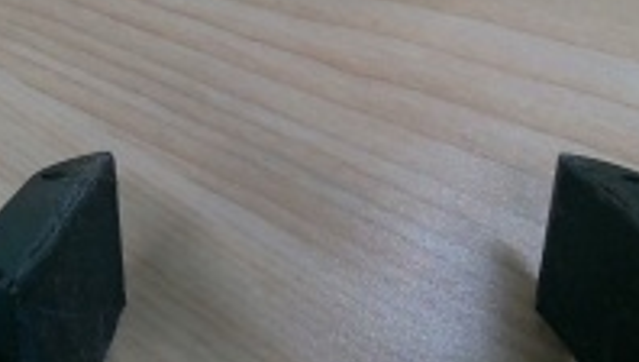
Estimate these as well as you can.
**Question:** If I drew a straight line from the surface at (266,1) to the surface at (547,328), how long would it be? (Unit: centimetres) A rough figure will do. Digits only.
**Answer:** 8

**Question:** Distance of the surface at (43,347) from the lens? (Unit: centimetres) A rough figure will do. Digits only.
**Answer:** 6

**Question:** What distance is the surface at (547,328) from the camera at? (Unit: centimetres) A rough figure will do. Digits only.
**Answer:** 11

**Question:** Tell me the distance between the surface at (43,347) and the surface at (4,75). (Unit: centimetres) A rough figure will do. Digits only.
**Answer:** 8

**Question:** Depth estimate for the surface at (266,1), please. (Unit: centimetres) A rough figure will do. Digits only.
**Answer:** 13

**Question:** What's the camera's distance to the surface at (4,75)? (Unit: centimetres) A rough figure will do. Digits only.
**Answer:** 12

